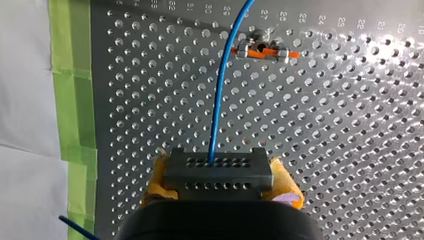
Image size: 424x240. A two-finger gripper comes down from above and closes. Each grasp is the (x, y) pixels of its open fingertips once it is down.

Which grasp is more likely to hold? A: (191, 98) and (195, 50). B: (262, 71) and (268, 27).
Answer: B

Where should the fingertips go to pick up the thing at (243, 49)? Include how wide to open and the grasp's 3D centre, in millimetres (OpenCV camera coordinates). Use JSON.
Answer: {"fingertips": [[262, 72], [270, 25]], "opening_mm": 31, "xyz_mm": [36, -54, 206]}

